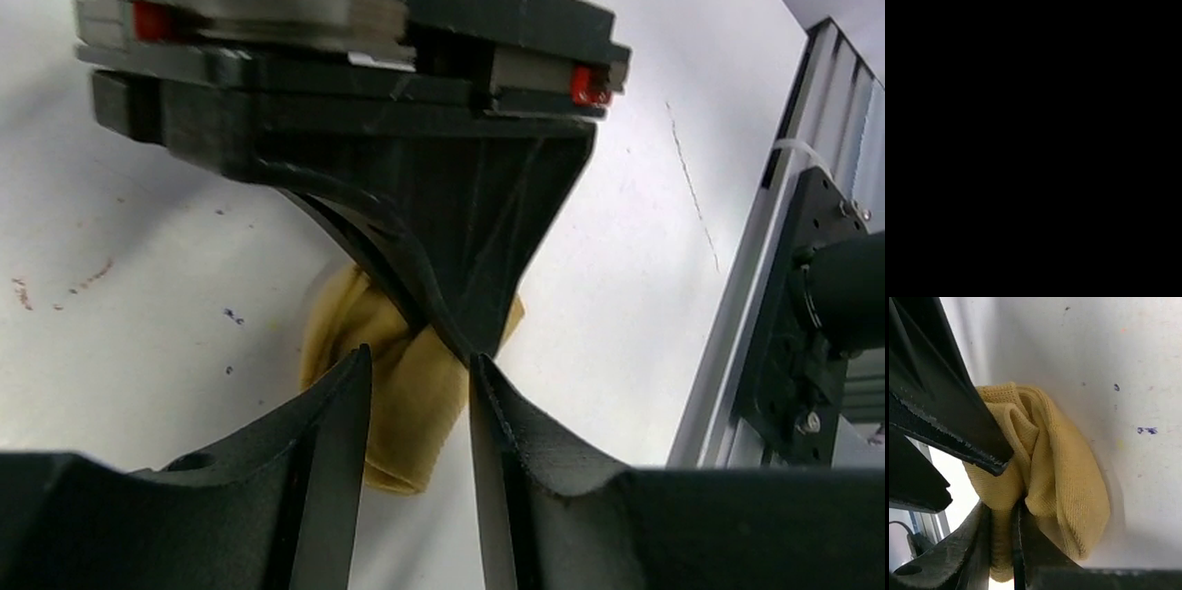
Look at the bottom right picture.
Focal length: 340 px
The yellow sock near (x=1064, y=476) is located 0.048 metres from the end effector's fingertips.
